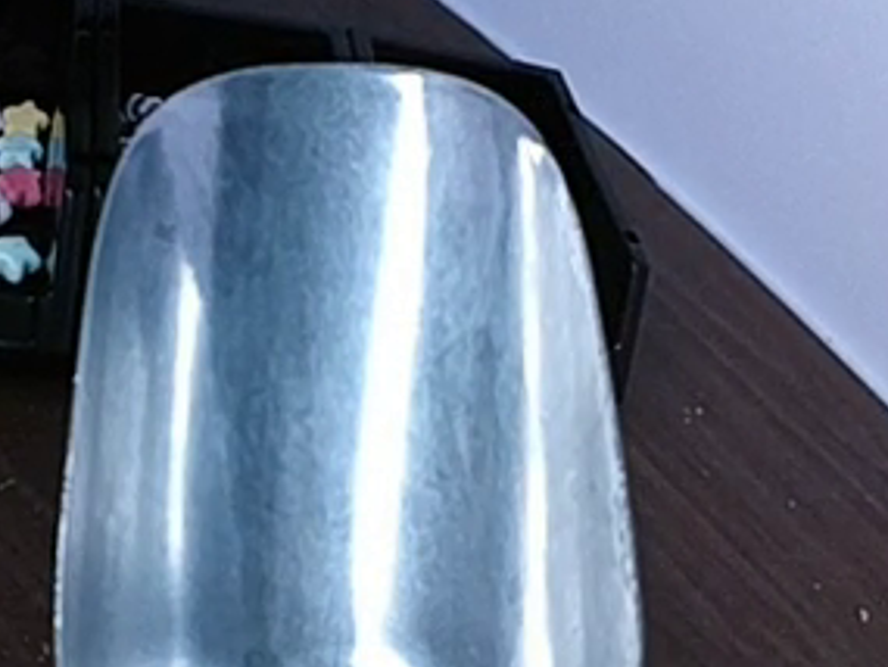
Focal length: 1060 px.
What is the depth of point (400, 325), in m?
0.125
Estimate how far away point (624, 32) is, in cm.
63.9
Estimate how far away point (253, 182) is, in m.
0.128
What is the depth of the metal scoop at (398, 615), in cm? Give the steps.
Real span ~ 5.9 cm
Opposite edges: (57, 615), (637, 615)
Span in pixels = 637 - 57 = 580 px
Depth = focal length * real span / span in pixels = 1060 * 5.9 / 580 = 10.8 cm
